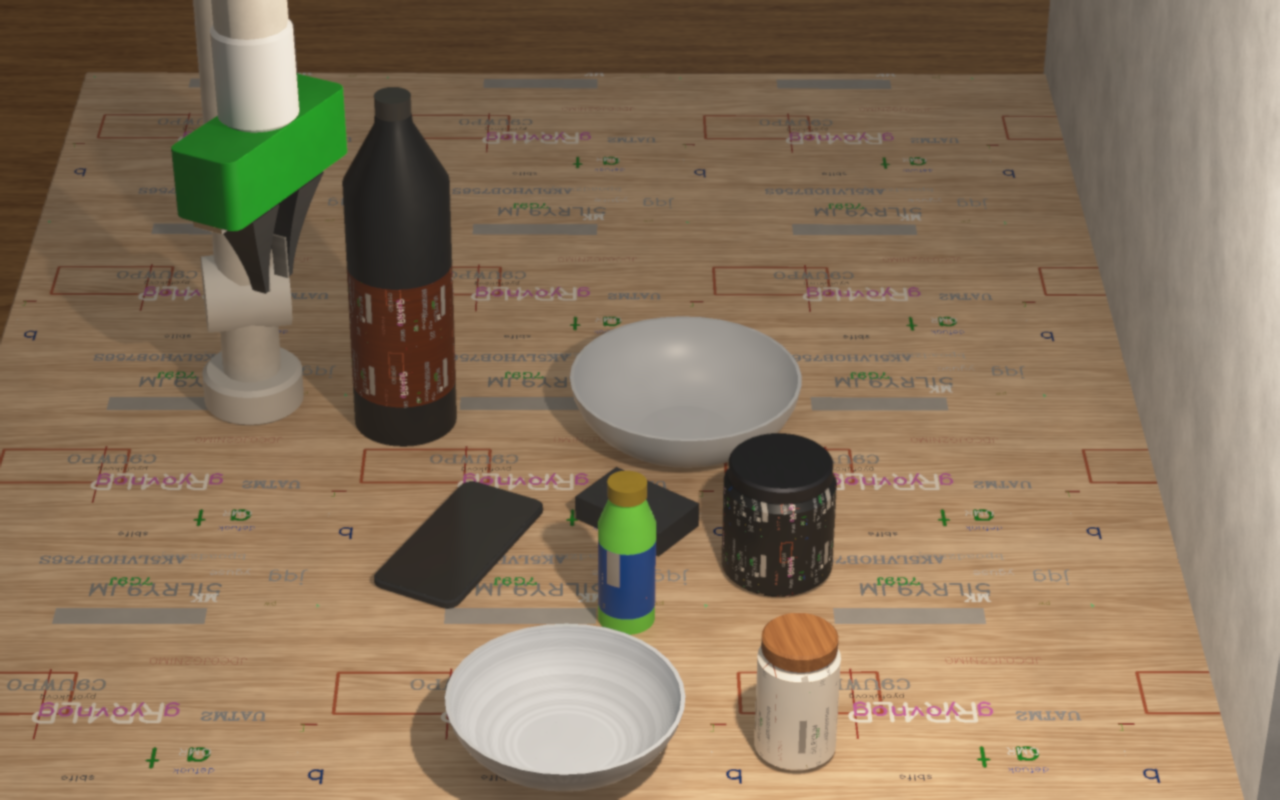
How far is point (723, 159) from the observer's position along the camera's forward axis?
9.752 feet

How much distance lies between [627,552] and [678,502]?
161 mm

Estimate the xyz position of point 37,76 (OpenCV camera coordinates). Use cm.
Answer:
(-100.6, -54.0, 499.8)

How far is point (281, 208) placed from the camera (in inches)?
82.28

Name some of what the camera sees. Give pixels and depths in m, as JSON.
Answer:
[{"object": "jar", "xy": [778, 515], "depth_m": 2.314}, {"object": "phone", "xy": [458, 544], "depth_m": 2.407}]

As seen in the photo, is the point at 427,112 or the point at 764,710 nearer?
the point at 764,710

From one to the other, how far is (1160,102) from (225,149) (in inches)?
34.08

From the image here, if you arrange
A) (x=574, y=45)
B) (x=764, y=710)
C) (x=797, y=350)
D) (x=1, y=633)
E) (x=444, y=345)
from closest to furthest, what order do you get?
(x=764, y=710) < (x=1, y=633) < (x=444, y=345) < (x=797, y=350) < (x=574, y=45)

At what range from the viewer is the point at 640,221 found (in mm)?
2867

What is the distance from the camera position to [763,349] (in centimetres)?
258.4

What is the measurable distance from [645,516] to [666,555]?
0.461ft

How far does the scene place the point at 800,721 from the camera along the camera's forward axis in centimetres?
215.4

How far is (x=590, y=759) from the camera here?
218.9 centimetres

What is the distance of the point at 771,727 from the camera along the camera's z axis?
2166 mm

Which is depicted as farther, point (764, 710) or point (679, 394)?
point (679, 394)

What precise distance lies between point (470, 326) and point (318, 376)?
155 mm

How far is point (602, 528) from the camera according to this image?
2.281 meters

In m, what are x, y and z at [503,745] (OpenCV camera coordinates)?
(-0.100, 0.254, 2.201)
